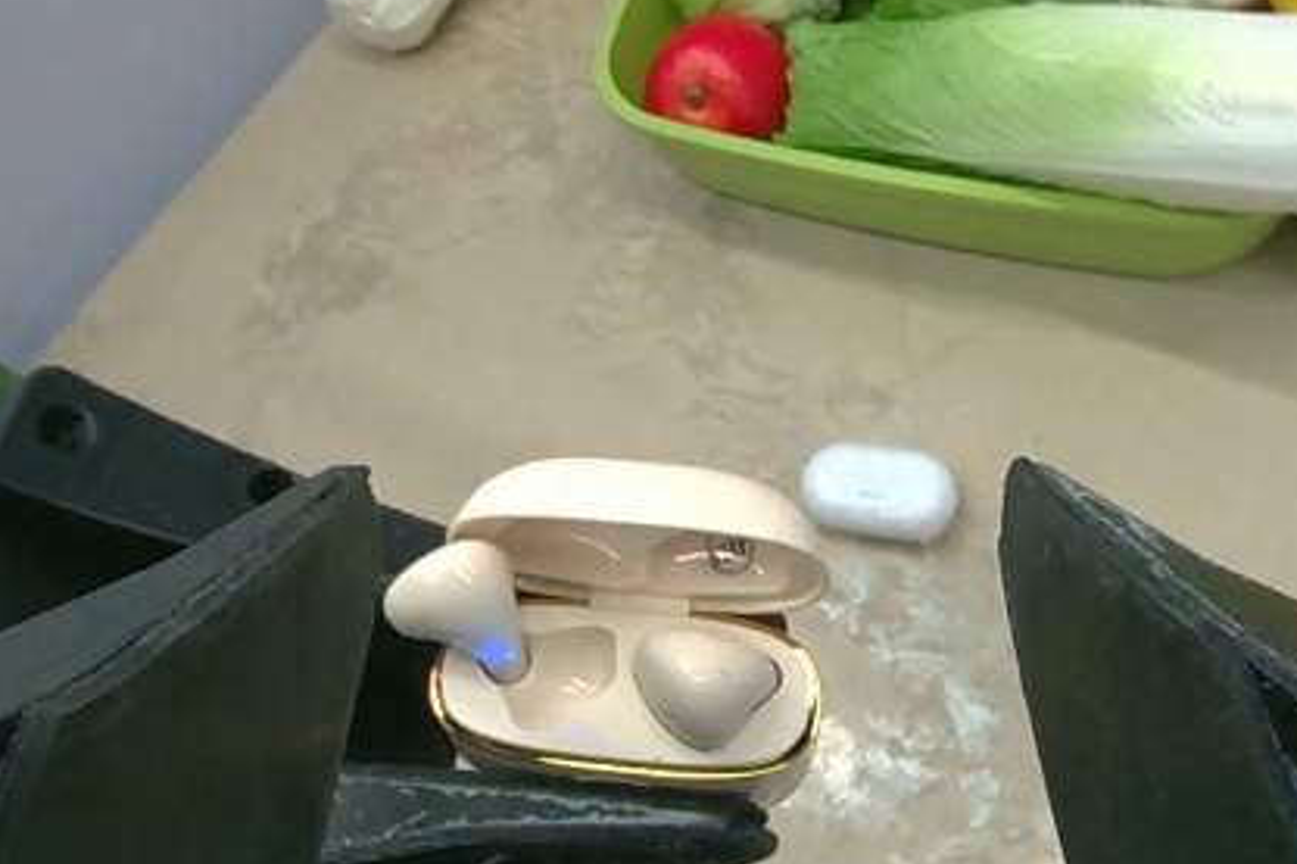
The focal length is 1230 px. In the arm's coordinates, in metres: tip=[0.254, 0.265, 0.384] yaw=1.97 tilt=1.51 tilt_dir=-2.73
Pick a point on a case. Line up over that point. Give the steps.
Case: pixel (600, 662)
Where the gripper would land: (731, 574)
Gap right in the picture ≈ -0.020 m
Gap up in the picture ≈ -0.009 m
Picture right, in the arm's axes = (cos(yaw), sin(yaw)) = (cos(1.97), sin(1.97)) = (-0.389, 0.921)
Picture up, in the arm's axes = (-sin(yaw), cos(yaw)) = (-0.921, -0.389)
Move = gap right · picture right + gap up · picture up = -0.020 · (-0.389, 0.921) + (-0.009) · (-0.921, -0.389) = (0.016, -0.015) m
Goal = tip + move = (0.254, 0.265) + (0.016, -0.015) = (0.270, 0.250) m
Length of the move = √(0.016² + (-0.015)²) = 0.022 m
Lined up to begin with (within 0.02 m)? 0.022 ≥ 0.02, so no
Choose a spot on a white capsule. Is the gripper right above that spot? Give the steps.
White capsule: pixel (877, 494)
Where the gripper would land: (731, 574)
Gap right in the picture ≈ -0.011 m (measured parallel to the ground, though from here the point appears right of the landing spot)
Gap up in the picture ≈ 0.179 m
Picture right, in the arm's axes = (cos(yaw), sin(yaw)) = (cos(1.97), sin(1.97)) = (-0.389, 0.921)
Picture up, in the arm's axes = (-sin(yaw), cos(yaw)) = (-0.921, -0.389)
Move = gap right · picture right + gap up · picture up = -0.011 · (-0.389, 0.921) + 0.179 · (-0.921, -0.389) = (-0.161, -0.080) m
Goal = tip + move = (0.254, 0.265) + (-0.161, -0.080) = (0.093, 0.185) m
Length of the move = √((-0.161)² + (-0.080)²) = 0.180 m
Lined up (within 0.02 m)? 0.180 ≥ 0.02, so no
